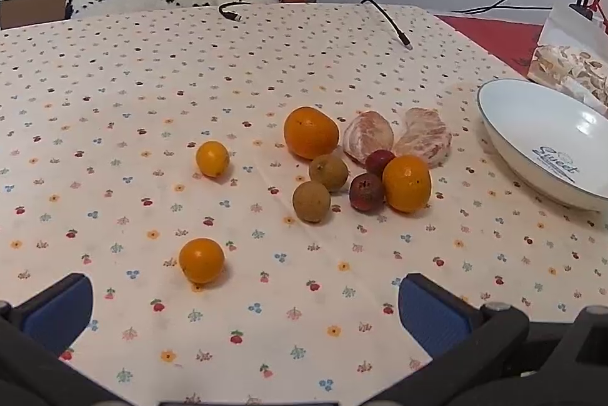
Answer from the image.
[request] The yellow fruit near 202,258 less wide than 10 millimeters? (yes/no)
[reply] No
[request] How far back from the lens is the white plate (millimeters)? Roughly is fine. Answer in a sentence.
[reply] The camera sees the white plate at a depth of 406 millimeters.
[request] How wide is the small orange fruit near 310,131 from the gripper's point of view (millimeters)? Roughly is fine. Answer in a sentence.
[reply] The width across the small orange fruit near 310,131 works out to 44 millimeters.
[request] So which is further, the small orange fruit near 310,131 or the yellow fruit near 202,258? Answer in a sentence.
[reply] Depth comparison of the small orange fruit near 310,131 and the yellow fruit near 202,258: the farther is the small orange fruit.
